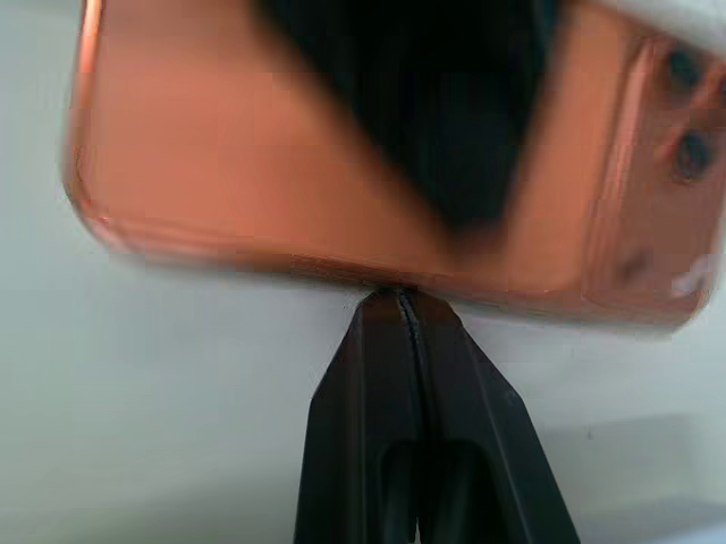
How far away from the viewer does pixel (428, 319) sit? Somewhere near 7.5 cm.
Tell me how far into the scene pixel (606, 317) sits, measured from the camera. Roughly 12.4 cm.
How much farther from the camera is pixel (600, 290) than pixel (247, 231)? Pixel (600, 290) is 3.0 cm farther back.
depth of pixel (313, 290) Its depth is about 9.7 cm.
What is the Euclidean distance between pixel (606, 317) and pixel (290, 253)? It's about 9.2 cm.
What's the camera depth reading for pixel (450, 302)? Depth: 10.1 cm.
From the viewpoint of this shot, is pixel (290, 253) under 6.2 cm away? no
